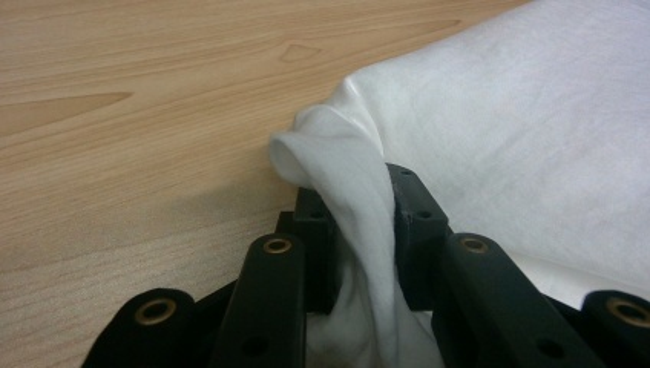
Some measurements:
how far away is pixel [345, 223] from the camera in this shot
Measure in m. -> I'd estimate 0.083 meters.
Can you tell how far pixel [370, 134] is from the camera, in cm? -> It's 11.3 centimeters away.
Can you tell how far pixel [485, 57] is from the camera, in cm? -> It's roughly 15.9 centimeters from the lens.
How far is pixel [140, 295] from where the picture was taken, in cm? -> Approximately 6.1 centimeters.
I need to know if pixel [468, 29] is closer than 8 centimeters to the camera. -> No.
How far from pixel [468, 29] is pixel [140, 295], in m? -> Roughly 0.189 meters in a straight line.
